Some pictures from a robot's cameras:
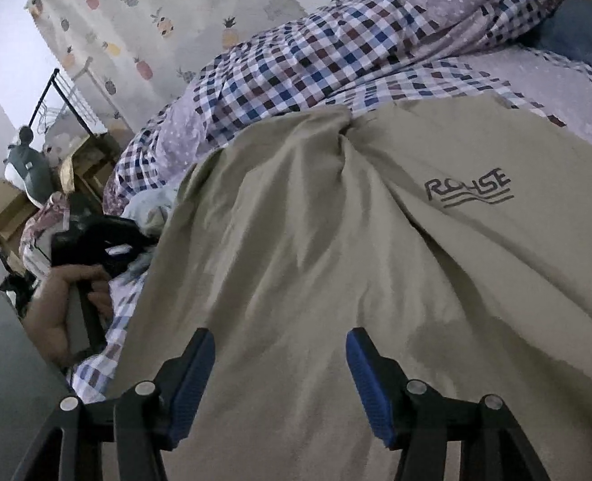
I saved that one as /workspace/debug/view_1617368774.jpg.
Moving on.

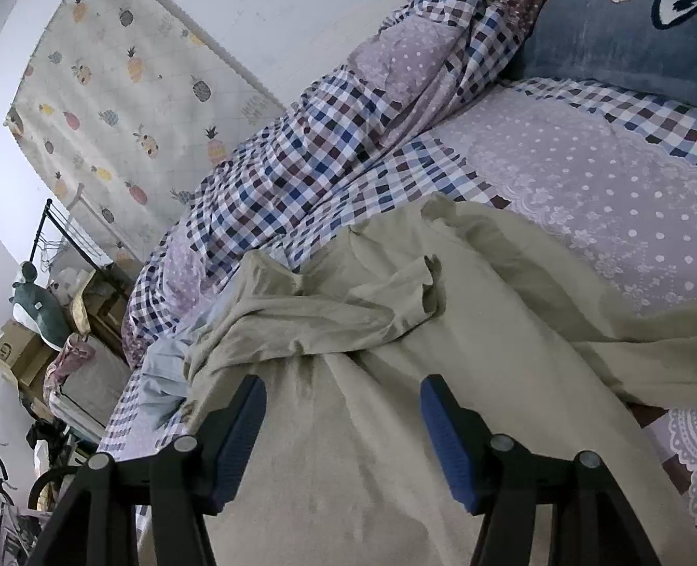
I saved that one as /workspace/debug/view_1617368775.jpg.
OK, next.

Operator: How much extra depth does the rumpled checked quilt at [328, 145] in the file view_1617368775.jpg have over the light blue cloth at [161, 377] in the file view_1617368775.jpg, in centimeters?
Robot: 14.1 centimeters
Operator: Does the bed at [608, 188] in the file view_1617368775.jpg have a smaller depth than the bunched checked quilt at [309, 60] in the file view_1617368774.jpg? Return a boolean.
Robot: true
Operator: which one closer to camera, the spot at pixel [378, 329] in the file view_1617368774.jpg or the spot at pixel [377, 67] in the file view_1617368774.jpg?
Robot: the spot at pixel [378, 329] in the file view_1617368774.jpg
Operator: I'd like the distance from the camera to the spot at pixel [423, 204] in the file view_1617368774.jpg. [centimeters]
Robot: 20.4 centimeters
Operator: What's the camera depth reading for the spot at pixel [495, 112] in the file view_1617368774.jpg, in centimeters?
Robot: 26.3 centimeters
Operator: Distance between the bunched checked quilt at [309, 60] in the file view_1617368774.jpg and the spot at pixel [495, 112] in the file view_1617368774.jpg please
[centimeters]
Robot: 46.0 centimeters
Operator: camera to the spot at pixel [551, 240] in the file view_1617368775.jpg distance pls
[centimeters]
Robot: 25.3 centimeters
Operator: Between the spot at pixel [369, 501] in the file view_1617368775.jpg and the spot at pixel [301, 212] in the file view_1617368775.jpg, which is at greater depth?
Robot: the spot at pixel [301, 212] in the file view_1617368775.jpg
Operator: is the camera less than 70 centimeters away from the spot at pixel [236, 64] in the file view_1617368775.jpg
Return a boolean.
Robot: false
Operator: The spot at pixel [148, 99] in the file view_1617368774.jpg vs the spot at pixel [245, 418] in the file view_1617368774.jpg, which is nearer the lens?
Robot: the spot at pixel [245, 418] in the file view_1617368774.jpg
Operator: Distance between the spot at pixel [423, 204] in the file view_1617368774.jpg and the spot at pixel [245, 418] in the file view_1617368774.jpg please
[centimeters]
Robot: 19.9 centimeters
